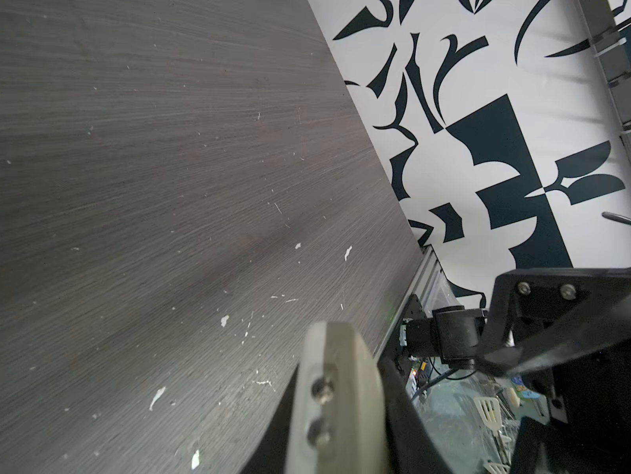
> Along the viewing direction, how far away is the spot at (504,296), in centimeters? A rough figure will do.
About 14 cm
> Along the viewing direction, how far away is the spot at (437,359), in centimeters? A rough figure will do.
About 52 cm
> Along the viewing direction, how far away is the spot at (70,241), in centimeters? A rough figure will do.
About 23 cm
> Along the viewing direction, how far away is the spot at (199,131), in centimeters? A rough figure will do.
About 33 cm
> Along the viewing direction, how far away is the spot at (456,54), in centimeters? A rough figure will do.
About 53 cm
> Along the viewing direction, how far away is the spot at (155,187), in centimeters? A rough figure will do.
About 28 cm
